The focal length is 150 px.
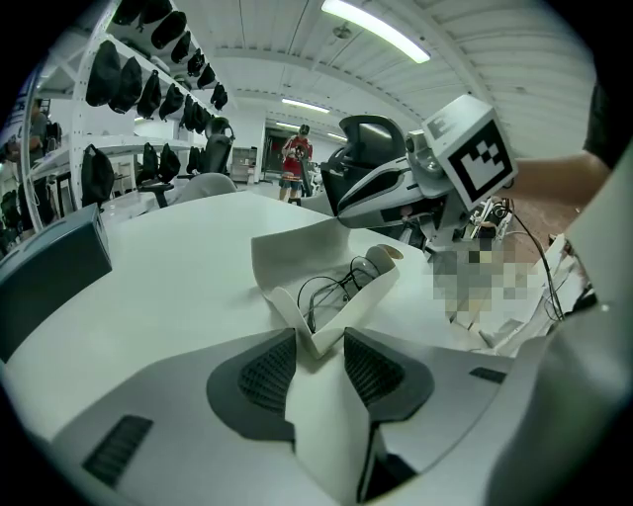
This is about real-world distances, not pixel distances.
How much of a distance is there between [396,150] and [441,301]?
0.453 metres

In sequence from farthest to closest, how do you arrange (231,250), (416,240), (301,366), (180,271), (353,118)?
(416,240) > (353,118) > (231,250) > (180,271) > (301,366)

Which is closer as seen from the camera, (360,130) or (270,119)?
(360,130)

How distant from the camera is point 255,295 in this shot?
144 millimetres

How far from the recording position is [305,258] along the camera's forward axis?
15.7 centimetres

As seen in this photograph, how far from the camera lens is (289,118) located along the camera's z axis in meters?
3.395

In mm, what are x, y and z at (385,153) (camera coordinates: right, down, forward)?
(217, -337, 416)

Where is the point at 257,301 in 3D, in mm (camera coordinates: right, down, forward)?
(-61, 46, 138)

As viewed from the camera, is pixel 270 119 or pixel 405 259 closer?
pixel 405 259

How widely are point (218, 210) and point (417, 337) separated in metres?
0.438

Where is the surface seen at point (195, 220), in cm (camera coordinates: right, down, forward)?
(-24.7, -6.9, 24.4)

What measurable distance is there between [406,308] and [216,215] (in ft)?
1.263

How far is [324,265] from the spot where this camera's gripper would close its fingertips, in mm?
95

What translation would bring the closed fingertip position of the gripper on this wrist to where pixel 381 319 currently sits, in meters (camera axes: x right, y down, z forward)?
(0.059, 0.017, 0.039)

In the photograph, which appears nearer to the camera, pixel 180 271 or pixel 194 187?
pixel 180 271

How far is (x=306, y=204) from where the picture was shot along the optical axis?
4.286 feet

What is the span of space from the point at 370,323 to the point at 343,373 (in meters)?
0.060

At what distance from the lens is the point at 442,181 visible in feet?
0.331

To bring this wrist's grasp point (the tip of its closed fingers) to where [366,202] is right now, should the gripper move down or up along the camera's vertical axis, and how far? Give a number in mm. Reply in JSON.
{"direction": "up", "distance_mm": 114}

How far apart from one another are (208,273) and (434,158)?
0.868ft

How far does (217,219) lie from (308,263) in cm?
23.9

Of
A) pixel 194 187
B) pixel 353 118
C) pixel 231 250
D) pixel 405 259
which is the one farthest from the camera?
pixel 194 187

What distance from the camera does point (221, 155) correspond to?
851mm

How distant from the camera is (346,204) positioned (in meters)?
0.203

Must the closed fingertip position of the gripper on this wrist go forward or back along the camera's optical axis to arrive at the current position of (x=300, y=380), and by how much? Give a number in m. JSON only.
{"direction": "back", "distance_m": 0.023}

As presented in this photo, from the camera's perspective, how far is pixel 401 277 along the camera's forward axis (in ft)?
0.744

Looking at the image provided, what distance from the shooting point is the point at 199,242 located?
193 millimetres
